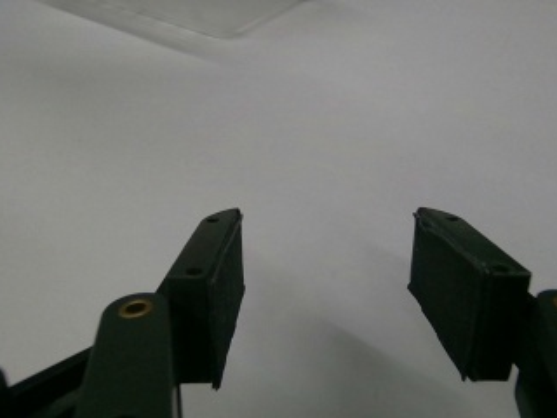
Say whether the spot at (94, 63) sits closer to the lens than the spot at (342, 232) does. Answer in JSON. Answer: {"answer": false}
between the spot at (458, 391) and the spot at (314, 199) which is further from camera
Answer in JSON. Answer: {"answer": "spot at (314, 199)"}
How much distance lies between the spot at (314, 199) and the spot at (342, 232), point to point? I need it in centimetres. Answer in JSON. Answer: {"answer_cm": 2.2}
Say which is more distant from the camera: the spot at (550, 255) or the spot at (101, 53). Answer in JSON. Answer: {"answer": "spot at (101, 53)"}
